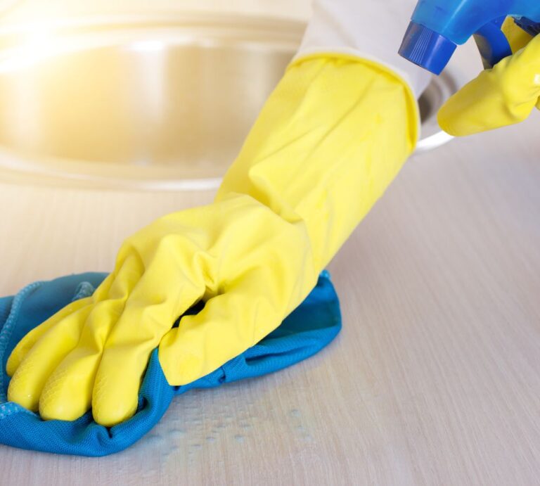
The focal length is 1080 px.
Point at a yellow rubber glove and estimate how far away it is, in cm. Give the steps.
Position in the image: (230, 246)
Endpoints: (44, 418), (404, 86)
Size in pixels = sqrt((404 - 44)^2 + (418 - 86)^2) = 490 px
Actual size: about 28.5 cm
Depth = focal length * actual size / size in pixels = 1080 * 28.5 / 490 = 62.8 cm
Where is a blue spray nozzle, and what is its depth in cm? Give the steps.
Position in the image: (427, 48)
Endpoints: (405, 35), (448, 60)
Size in pixels = sqrt((448 - 405)^2 + (60 - 35)^2) = 50 px
Actual size: about 2.7 cm
Depth = focal length * actual size / size in pixels = 1080 * 2.7 / 50 = 58.3 cm
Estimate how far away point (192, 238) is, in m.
0.620
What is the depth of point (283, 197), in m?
0.687
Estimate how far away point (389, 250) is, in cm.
74.8
